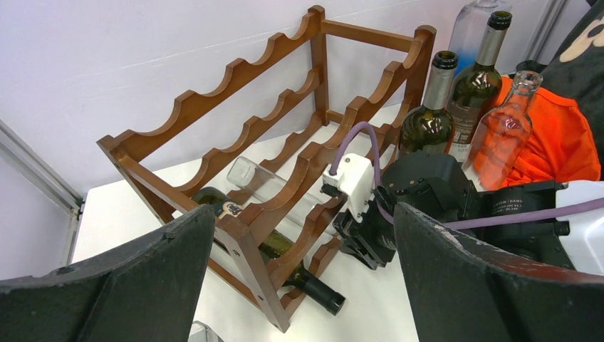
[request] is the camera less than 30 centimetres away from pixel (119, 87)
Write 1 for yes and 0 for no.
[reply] 0
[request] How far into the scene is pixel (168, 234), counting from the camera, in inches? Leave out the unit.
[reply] 4.0
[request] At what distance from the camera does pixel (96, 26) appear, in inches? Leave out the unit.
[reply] 19.0
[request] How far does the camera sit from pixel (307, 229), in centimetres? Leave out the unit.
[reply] 39.1
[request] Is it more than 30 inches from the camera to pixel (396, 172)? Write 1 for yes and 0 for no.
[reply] 0
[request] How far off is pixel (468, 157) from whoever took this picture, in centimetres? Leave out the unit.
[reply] 52.9
